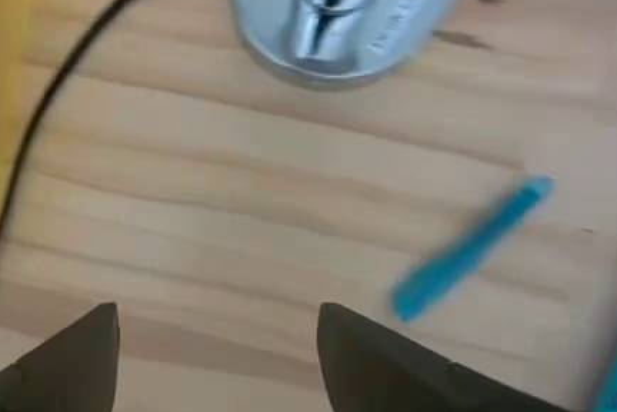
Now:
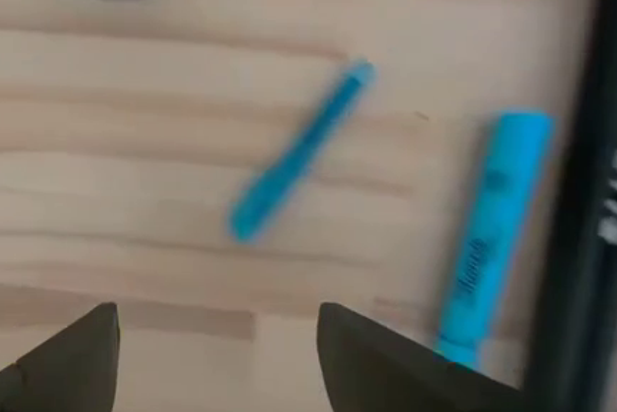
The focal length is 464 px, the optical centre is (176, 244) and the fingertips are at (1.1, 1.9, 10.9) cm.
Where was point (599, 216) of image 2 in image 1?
out of view
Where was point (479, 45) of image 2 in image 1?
out of view
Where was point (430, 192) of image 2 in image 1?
[590, 301]
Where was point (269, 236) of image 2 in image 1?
[429, 320]
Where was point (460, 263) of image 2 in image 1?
out of view
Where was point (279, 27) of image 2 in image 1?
[463, 134]
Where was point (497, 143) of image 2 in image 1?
out of view
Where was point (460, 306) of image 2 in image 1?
out of view
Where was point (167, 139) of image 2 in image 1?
[342, 218]
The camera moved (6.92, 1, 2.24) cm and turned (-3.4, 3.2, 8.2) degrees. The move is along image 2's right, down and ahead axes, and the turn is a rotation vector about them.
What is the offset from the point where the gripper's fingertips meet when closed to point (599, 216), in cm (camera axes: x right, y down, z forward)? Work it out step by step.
Match in image 1: out of view, so can't triangulate
Estimated depth ≈ 17.7 cm
Right of the camera ≈ 16.4 cm
Down from the camera ≈ -1.1 cm
From the fingertips = (right, down, depth) - fingertips = (16.4, -1.1, 17.7) - (1.1, 1.9, 10.9) = (15.3, -3.0, 6.8) cm
Between the fingers? no
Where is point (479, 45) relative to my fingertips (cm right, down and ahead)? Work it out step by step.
Match in image 1: out of view, so can't triangulate
Estimated depth ≈ 18.9 cm
Right of the camera ≈ 12.5 cm
Down from the camera ≈ -8.3 cm
From the fingertips = (right, down, depth) - fingertips = (12.5, -8.3, 18.9) - (1.1, 1.9, 10.9) = (11.4, -10.2, 8.0) cm
Between the fingers? no
